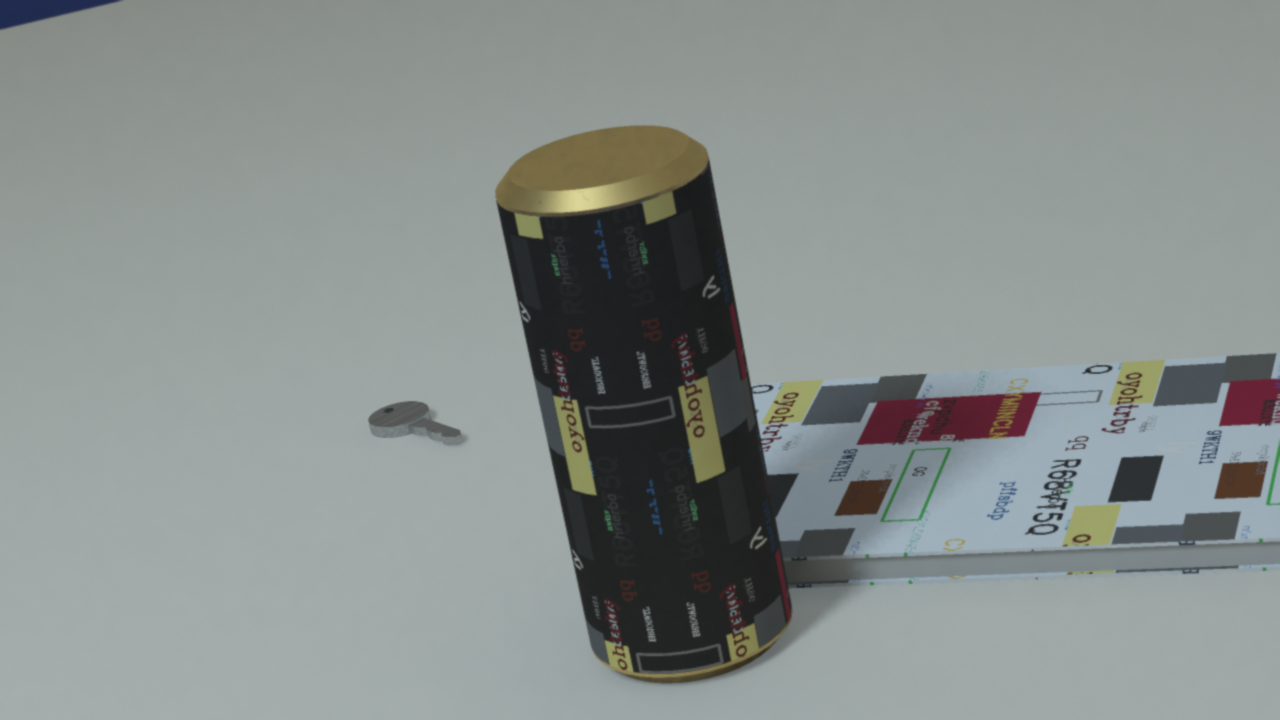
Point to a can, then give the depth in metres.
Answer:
(646, 401), 0.748 metres

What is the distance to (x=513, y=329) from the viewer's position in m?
1.036

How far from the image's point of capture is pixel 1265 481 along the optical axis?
805mm

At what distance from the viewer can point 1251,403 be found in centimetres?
85.1

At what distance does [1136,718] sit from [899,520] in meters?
0.118

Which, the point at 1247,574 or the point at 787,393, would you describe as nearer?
the point at 1247,574

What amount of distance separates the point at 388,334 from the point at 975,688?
358 mm

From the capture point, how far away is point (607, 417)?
751 millimetres

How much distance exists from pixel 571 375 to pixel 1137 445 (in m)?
0.178

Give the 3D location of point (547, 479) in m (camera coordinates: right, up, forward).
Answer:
(-0.027, -0.035, 0.915)

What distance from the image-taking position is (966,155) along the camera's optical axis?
3.660 ft

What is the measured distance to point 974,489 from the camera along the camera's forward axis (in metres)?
0.833

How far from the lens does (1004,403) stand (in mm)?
882

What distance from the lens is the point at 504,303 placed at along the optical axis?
106.1 centimetres

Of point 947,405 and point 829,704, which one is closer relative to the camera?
point 829,704

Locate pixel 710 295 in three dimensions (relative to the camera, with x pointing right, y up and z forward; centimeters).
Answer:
(1.7, 1.6, 74.9)

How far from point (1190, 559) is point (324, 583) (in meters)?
0.247
